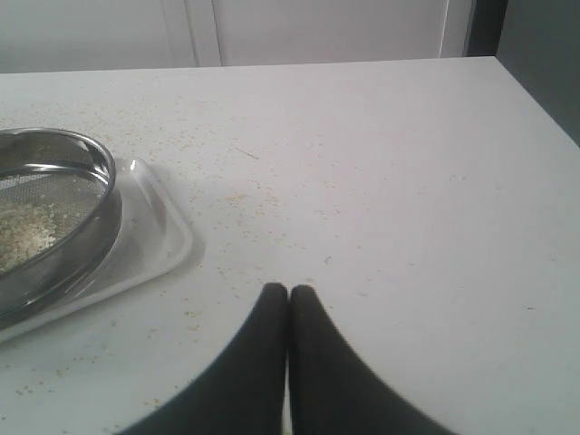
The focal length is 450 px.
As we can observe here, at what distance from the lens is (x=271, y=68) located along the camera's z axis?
0.695 metres

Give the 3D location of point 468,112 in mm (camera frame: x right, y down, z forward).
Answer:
(214, -103, 535)

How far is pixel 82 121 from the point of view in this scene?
0.576 metres

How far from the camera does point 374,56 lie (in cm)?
88.6

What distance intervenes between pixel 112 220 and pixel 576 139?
0.466m

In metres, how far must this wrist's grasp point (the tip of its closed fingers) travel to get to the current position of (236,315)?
0.201

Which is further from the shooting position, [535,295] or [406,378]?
[535,295]

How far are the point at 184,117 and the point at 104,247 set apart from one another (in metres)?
0.263

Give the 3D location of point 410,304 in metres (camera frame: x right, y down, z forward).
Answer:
(0.084, 0.073, 0.312)

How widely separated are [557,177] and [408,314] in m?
0.228

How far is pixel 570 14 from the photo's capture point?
1.664 ft

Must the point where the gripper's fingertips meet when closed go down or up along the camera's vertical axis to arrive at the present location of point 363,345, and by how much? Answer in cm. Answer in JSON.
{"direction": "down", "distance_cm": 6.2}

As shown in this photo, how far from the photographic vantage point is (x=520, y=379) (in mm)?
263

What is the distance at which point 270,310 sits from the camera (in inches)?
3.89

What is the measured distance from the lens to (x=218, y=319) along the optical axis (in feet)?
1.019

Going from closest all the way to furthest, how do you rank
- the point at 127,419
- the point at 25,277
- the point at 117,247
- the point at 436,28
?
the point at 127,419
the point at 25,277
the point at 117,247
the point at 436,28

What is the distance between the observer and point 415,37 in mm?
865

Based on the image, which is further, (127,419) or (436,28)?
(436,28)

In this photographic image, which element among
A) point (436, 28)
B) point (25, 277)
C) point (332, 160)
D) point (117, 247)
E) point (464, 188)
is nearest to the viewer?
point (25, 277)

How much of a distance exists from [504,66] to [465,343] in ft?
1.627

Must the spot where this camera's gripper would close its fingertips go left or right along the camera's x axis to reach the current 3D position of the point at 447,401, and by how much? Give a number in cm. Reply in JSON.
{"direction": "right", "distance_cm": 9.0}

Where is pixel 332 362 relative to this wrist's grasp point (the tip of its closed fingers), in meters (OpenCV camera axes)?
(0.008, -0.003, -0.041)

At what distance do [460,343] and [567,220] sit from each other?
0.167m

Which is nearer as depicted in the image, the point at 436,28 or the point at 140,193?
the point at 140,193

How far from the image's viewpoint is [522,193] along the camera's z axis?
40.5 cm

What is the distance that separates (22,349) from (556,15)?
25.09 inches

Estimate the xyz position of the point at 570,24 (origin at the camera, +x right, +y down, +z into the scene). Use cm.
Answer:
(31.8, -19.8, 50.8)
